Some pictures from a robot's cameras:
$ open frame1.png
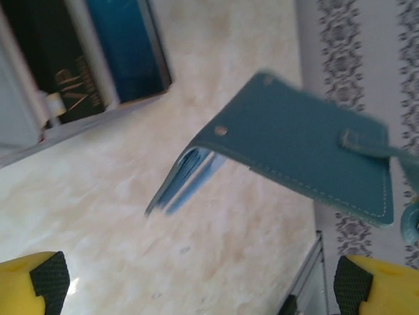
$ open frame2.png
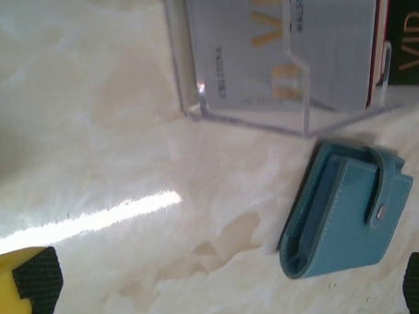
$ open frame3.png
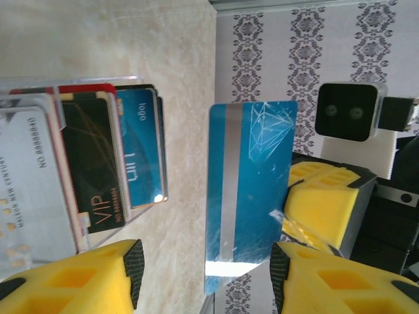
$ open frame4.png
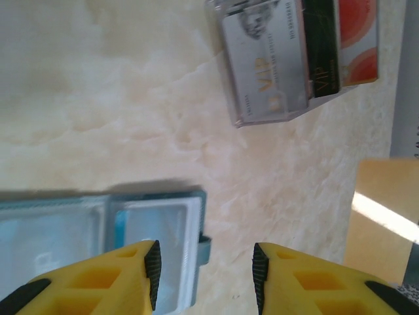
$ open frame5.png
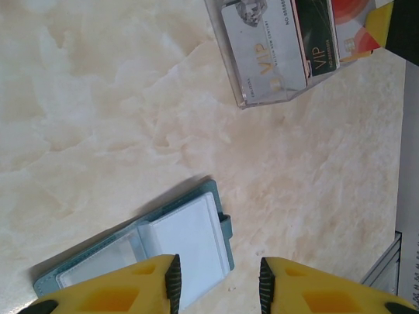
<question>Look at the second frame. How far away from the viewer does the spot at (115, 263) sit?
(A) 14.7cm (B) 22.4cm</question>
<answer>(A) 14.7cm</answer>
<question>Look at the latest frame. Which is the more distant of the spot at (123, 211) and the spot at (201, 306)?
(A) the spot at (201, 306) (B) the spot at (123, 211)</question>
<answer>(A) the spot at (201, 306)</answer>
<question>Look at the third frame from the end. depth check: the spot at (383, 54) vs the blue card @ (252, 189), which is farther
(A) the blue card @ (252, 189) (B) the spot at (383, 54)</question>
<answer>(B) the spot at (383, 54)</answer>
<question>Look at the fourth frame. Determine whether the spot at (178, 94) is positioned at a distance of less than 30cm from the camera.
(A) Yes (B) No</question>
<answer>(A) Yes</answer>
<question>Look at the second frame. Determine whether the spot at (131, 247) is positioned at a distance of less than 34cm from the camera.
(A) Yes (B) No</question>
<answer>(A) Yes</answer>
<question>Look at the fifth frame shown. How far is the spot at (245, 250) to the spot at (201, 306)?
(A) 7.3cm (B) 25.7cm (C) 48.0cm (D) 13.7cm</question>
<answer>(A) 7.3cm</answer>
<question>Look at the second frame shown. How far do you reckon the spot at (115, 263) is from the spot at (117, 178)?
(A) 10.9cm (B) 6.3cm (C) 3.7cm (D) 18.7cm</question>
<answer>(C) 3.7cm</answer>
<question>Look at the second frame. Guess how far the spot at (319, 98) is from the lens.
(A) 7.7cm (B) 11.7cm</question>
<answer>(B) 11.7cm</answer>
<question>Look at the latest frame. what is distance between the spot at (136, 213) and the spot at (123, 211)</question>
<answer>1.1cm</answer>
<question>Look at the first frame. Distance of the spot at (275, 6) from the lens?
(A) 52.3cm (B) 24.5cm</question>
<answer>(A) 52.3cm</answer>
